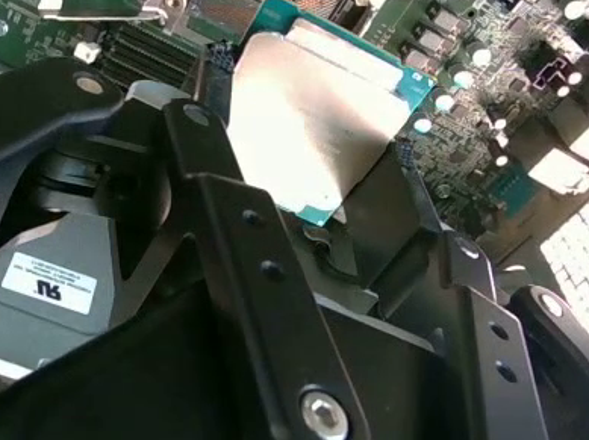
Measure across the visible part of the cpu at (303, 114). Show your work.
Real size ≈ 4.3 cm
Edge pixels: (231, 73), (379, 157)
Size in the image = √((379 − 231)² + (157 − 73)²) = 170 px
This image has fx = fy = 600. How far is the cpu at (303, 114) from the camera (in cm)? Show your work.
Distance = focal length × real size / size in the image = 600 × 4.3 / 170 = 15.2 cm
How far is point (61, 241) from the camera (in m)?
0.22
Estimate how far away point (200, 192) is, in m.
0.09
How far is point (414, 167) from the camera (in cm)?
14.7
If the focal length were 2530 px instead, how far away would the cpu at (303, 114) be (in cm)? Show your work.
Distance = focal length × real size / size in the image = 2530 × 4.3 / 170 = 64.0 cm
